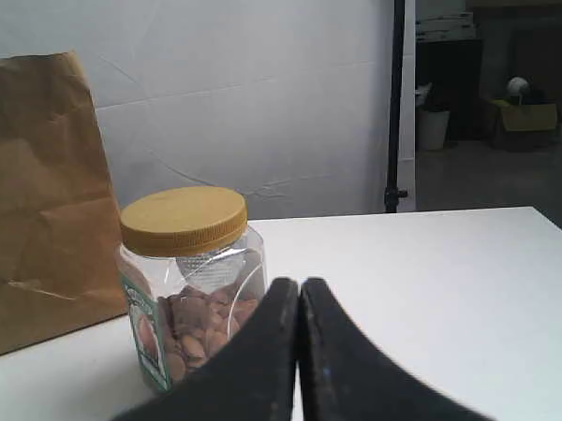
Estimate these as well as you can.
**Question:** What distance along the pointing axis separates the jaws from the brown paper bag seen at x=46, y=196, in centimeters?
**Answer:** 30.7 centimeters

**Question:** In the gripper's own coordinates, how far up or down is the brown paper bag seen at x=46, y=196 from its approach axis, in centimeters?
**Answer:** Down 6.9 centimeters

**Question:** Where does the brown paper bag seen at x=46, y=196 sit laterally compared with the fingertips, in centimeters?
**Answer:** Left 22.5 centimeters

